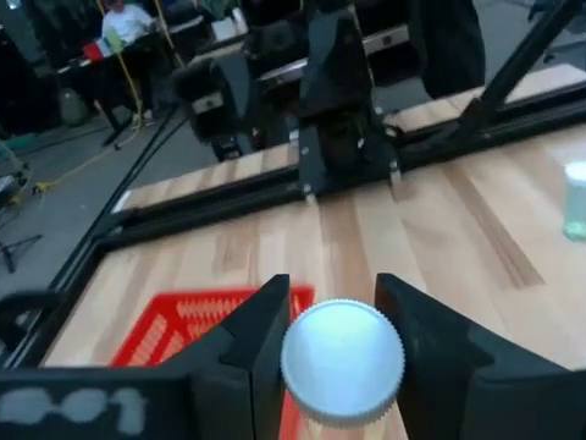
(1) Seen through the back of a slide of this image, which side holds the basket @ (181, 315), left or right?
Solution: right
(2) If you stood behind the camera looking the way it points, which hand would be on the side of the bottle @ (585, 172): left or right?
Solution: right
